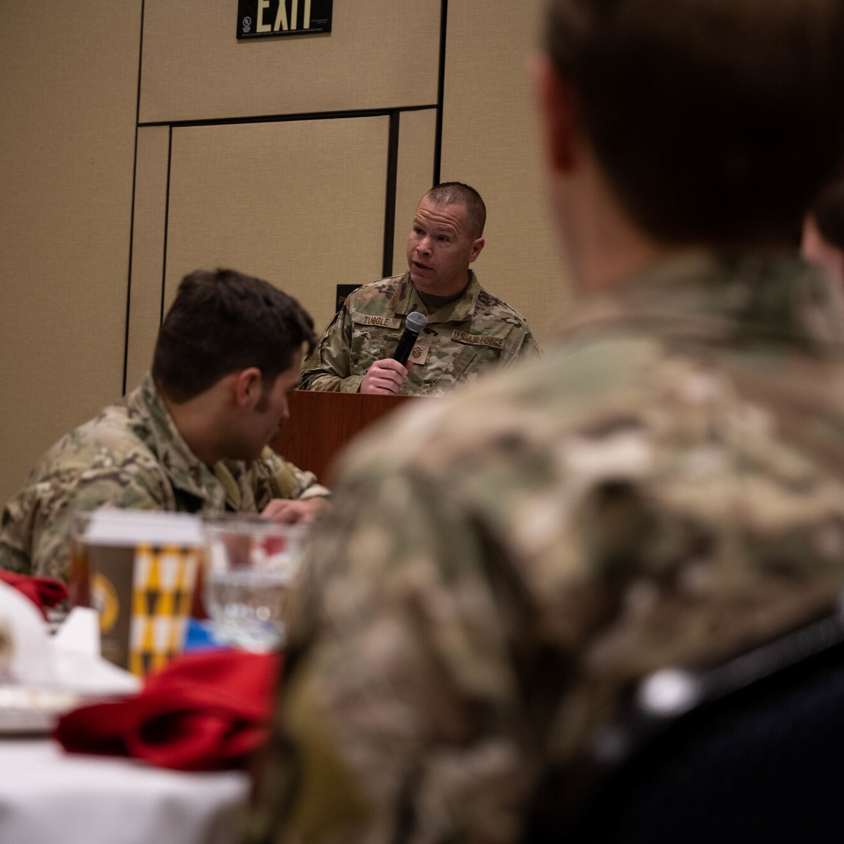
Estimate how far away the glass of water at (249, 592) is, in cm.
328.9
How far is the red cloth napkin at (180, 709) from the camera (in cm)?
263.4
